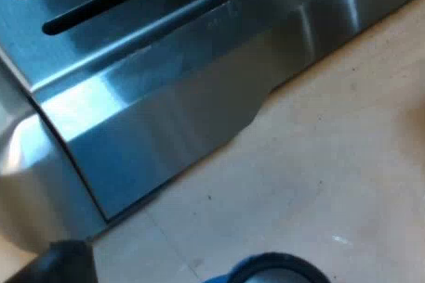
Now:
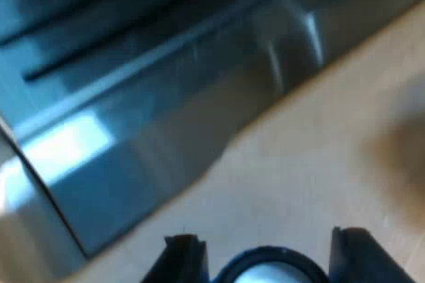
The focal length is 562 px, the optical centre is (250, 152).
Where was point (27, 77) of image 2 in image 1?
[48, 30]
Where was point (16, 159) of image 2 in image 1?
[34, 115]
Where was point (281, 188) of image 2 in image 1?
[313, 159]
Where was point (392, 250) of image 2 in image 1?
out of view
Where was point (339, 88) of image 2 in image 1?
[378, 55]
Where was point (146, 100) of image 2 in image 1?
[173, 57]
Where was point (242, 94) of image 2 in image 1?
[275, 55]
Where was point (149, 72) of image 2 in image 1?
[176, 27]
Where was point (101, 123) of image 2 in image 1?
[126, 80]
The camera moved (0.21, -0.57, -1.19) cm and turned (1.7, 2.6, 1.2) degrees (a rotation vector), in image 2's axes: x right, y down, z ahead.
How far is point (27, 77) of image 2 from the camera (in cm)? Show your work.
Match in image 1: (48, 30)
Lens distortion: small
Corrected for the turn = (48, 30) rotated by (-1.7, -2.6, -1.2) degrees = (18, 50)
Shift in y = 50 − 77 = -27 px
Pixels from centre = 50 − 152 = -102 px
Depth = (focal length × move down − pixels from centre × move ahead) / shift = (562 × (-0.57) − (-102) × (-1.19)) / (-27) = (-320.34 − 121.38) / (-27) = -441.72 / (-27) = 16.4 cm
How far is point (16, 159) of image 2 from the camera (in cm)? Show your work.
Match in image 1: (34, 115)
Lens distortion: small
Corrected for the turn = (34, 115) rotated by (-1.7, -2.6, -1.2) degrees = (4, 136)
Shift in y = 136 − 159 = -23 px
Pixels from centre = 136 − 152 = -16 px
Depth = (focal length × move down − pixels from centre × move ahead) / shift = (562 × (-0.57) − (-16) × (-1.19)) / (-23) = (-320.34 − 19.04) / (-23) = -339.38 / (-23) = 14.8 cm
